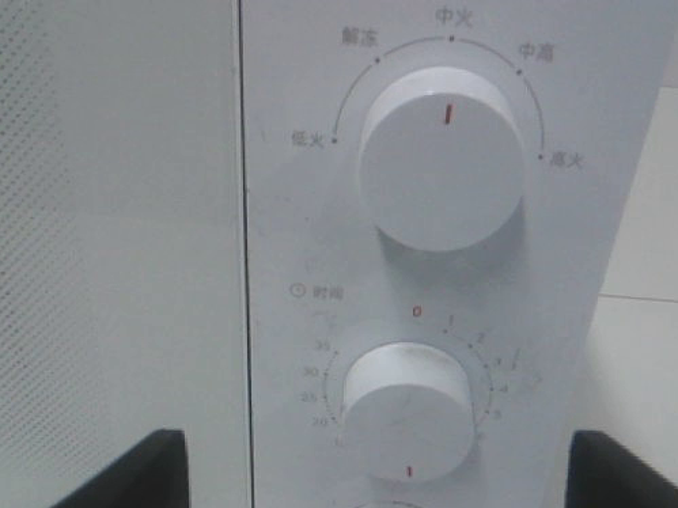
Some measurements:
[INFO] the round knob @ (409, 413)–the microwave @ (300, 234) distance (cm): 5.5
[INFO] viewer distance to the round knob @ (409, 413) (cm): 18.0
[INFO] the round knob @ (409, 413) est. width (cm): 3.4
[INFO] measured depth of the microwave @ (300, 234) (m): 0.173
